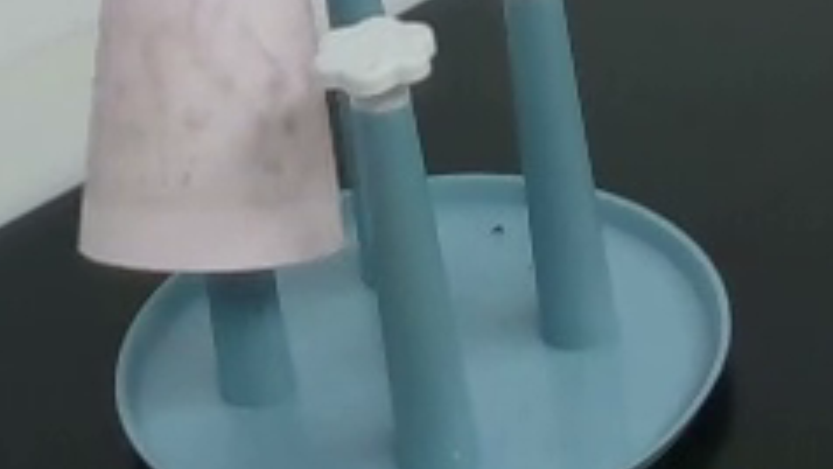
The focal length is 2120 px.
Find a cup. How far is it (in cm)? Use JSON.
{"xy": [204, 110], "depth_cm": 58.8}
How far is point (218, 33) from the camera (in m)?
0.585
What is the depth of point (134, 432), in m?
0.659
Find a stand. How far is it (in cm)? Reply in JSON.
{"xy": [624, 390], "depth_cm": 64.1}
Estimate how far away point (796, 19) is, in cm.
83.8
